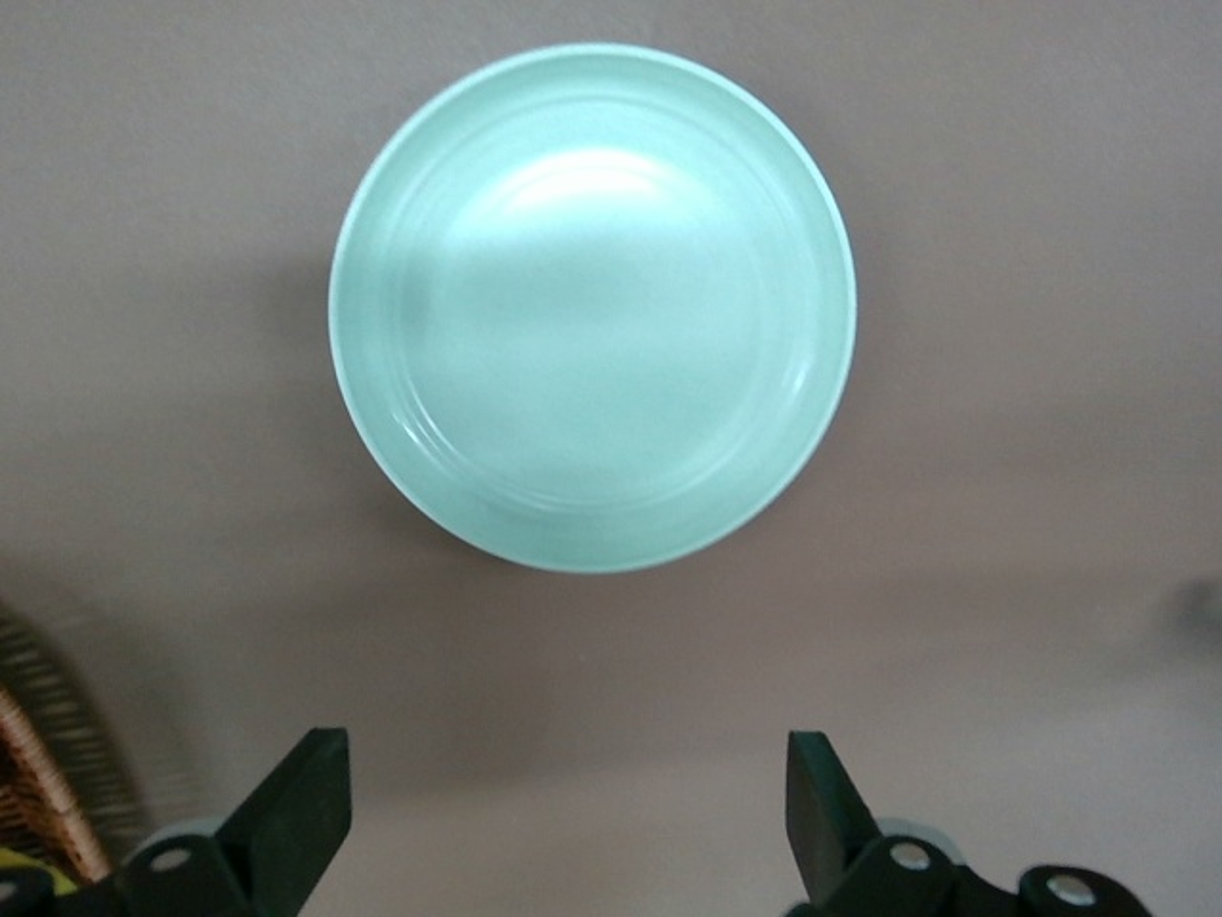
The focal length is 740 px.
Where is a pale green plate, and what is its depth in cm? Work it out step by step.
Pixel: (596, 306)
Opposite edges: (592, 44), (592, 570)
Size in pixels = 570 - 44 = 526 px
True size ~ 19.6 cm
Distance = focal length * true size / size in pixels = 740 * 19.6 / 526 = 27.6 cm
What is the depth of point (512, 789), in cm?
38.0
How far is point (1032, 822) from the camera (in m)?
0.44
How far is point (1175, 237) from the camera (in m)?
0.32
